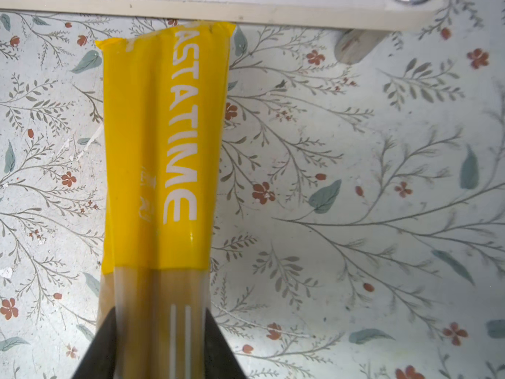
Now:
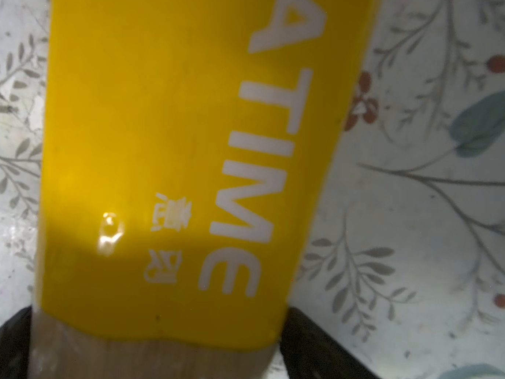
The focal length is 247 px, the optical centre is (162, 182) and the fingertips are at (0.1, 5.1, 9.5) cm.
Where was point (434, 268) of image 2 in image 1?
[323, 267]
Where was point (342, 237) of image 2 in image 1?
[272, 251]
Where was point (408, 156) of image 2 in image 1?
[293, 214]
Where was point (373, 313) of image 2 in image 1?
[298, 293]
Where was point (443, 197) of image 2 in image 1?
[315, 231]
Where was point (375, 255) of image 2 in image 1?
[290, 260]
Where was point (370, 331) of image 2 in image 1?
[300, 304]
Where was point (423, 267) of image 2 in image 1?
[317, 266]
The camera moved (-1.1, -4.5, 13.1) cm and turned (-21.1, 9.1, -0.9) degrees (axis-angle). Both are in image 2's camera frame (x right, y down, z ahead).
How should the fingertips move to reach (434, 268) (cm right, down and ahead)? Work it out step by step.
Match in image 1: (323, 267)
Lens distortion: small
Corrected for the turn = (323, 267) rotated by (21.1, -9.1, 0.9) degrees = (265, 172)
Shift in x = 265 − 434 = -169 px
Pixels from centre = 265 − 162 = 103 px
Depth = (focal length × move right − pixels from centre × move ahead) / shift = (247 × (-1.1) − 103 × 13.1) / (-169) = (-271.7 − 1349.3) / (-169) = -1621 / (-169) = 9.6 cm
Right of the camera ≈ 10.6 cm
Down from the camera ≈ 3.1 cm
From the fingertips = (right, down, depth) − fingertips = (10.6, 3.1, 9.6) − (0.1, 5.1, 9.5) = (10.5, -2.0, 0.1) cm
If I closed now, would that point be between the fingertips? no
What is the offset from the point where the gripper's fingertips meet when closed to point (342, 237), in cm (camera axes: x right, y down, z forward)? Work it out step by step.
Match in image 1: (272, 251)
Lens distortion: small
Corrected for the turn = (272, 251) rotated by (21.1, -9.1, 0.9) degrees = (224, 158)
Shift in x = 224 − 342 = -118 px
Pixels from centre = 224 − 162 = 62 px
Depth = (focal length × move right − pixels from centre × move ahead) / shift = (247 × (-1.1) − 62 × 13.1) / (-118) = (-271.7 − 812.2) / (-118) = -1083.9 / (-118) = 9.2 cm
Right of the camera = (x − centre x) × depth / focal length = (342 − 162) × 9.2 / 247 = 6.7 cm
Down from the camera = (y − centre y) × depth / focal length = (237 − 182) × 9.2 / 247 = 2.0 cm
From the fingertips = (right, down, depth) − fingertips = (6.7, 2.0, 9.2) − (0.1, 5.1, 9.5) = (6.6, -3.1, -0.3) cm
If I closed now, would that point be between the fingertips? no
